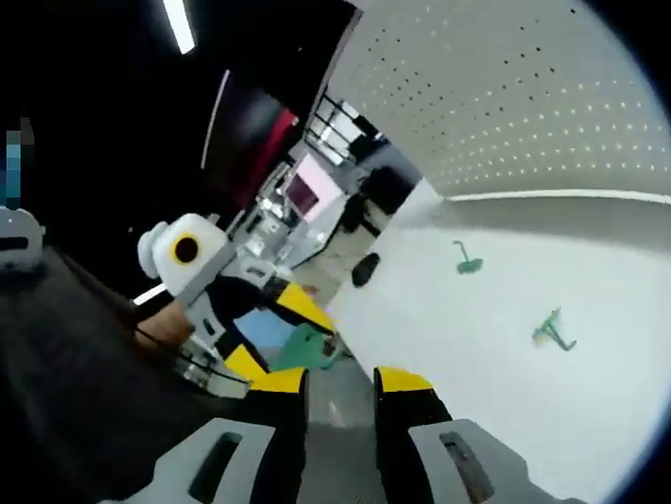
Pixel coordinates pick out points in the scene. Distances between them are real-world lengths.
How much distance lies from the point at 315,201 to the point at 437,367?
83.1cm

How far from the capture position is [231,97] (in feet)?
1.991

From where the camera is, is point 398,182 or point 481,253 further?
point 398,182

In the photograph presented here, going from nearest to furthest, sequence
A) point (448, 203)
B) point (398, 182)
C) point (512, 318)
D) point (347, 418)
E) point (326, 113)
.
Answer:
point (512, 318) → point (347, 418) → point (448, 203) → point (398, 182) → point (326, 113)

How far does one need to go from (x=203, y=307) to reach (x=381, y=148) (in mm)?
2541

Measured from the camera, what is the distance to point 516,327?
182 mm

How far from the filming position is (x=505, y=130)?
21.4 cm

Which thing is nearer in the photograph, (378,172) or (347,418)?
(347,418)

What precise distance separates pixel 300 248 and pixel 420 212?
0.571 metres

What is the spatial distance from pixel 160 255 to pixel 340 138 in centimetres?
603.0

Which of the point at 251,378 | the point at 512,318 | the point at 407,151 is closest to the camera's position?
the point at 251,378

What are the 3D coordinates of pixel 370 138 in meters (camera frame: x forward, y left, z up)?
(2.713, -0.449, 1.489)

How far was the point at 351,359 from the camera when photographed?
0.396 meters

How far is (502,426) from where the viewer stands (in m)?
0.120

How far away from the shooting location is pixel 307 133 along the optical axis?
5.850m

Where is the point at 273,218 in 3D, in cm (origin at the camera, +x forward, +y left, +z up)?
(582.1, 162.8, 88.5)

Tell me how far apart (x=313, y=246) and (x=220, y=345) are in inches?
26.90

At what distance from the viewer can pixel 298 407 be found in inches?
2.70

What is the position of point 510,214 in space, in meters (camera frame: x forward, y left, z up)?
(0.285, -0.280, 0.064)

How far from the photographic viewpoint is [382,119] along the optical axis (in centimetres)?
39.2

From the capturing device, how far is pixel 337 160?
574.1 cm

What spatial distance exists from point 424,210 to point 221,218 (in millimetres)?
6052
